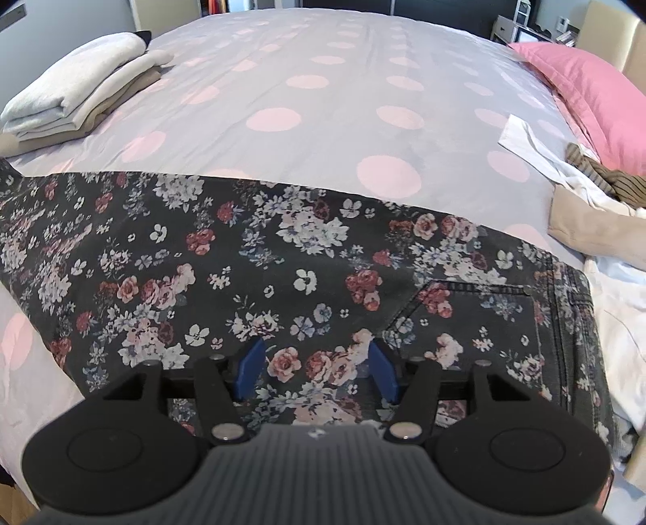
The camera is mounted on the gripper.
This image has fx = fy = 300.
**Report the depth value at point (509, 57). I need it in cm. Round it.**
75

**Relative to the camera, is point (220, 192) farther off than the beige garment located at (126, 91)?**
No.

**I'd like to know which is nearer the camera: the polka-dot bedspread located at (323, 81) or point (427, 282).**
point (427, 282)

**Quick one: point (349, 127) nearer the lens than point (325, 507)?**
No.

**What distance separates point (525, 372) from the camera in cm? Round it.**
18

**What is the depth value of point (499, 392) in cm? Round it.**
7

